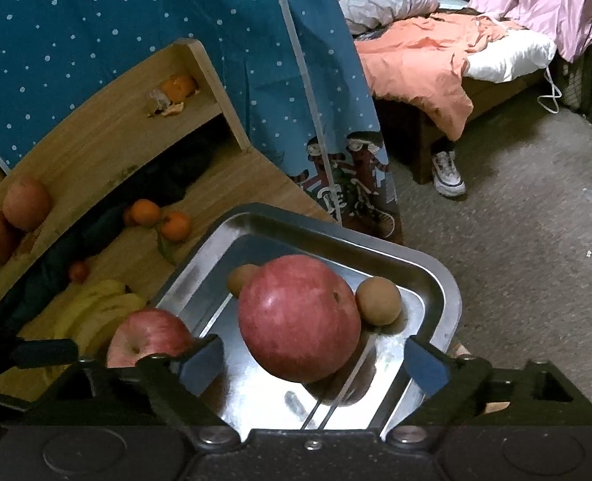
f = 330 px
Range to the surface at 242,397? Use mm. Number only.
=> 189
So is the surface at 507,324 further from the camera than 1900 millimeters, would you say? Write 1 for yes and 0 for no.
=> 0
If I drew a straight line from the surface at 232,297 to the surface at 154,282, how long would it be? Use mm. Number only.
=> 92
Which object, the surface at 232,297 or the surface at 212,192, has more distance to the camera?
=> surface at 212,192
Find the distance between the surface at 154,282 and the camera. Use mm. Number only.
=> 279
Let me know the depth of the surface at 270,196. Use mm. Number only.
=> 296
